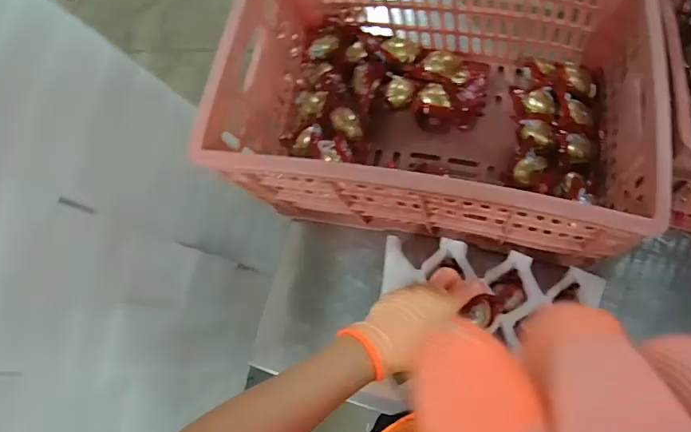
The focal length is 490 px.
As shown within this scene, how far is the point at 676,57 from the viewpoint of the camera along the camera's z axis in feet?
1.313

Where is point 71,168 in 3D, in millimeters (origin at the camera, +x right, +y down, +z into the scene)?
(-346, -73, 558)

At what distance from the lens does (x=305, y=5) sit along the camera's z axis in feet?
2.123

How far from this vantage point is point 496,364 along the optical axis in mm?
410

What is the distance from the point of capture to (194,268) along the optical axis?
0.879 m

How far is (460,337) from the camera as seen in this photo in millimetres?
436

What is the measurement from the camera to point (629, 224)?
0.390m

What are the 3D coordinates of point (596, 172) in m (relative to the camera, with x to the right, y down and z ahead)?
(0.326, -0.068, 0.582)

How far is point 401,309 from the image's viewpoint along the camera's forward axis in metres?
0.465

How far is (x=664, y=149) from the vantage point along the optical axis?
0.376 metres

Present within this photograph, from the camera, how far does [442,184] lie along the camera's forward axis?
1.525ft

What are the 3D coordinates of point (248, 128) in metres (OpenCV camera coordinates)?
(-0.112, -0.106, 0.571)
